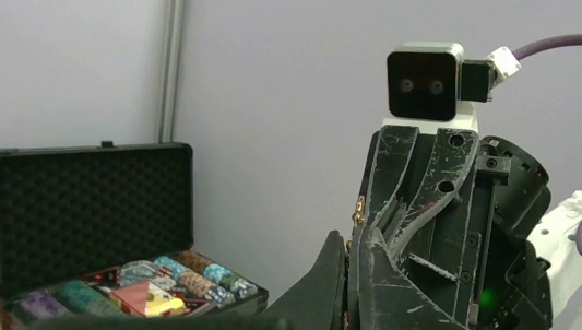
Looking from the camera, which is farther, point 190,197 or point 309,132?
point 190,197

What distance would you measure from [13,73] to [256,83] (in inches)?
14.64

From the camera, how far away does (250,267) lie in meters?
0.977

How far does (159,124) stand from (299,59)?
1.066 ft

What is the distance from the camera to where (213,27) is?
924 millimetres

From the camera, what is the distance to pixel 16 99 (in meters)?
0.738

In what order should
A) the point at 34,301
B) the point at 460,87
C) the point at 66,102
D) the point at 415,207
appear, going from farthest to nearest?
the point at 66,102 > the point at 34,301 > the point at 460,87 > the point at 415,207

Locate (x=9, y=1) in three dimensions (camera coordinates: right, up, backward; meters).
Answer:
(-0.377, 0.220, -0.697)

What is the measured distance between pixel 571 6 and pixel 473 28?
144 mm

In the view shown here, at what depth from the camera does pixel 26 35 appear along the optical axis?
2.385 ft

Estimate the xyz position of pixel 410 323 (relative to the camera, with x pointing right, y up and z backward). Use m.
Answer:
(0.020, -0.026, -0.075)

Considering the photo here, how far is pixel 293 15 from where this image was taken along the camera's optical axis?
84.8 cm

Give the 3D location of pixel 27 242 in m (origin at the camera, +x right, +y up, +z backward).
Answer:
(-0.374, -0.111, -0.728)

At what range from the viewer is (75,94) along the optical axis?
2.680 feet

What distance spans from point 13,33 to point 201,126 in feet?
1.144

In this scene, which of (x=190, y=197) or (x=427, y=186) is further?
(x=190, y=197)

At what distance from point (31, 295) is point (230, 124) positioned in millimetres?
429

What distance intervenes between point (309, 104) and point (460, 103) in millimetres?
602

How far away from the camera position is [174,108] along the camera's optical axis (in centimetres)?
98.7

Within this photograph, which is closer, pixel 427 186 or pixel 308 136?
pixel 427 186

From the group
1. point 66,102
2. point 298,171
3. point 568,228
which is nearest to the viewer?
point 568,228

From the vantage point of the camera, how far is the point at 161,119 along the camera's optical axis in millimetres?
990

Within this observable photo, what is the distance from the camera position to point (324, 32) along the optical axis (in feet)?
2.713
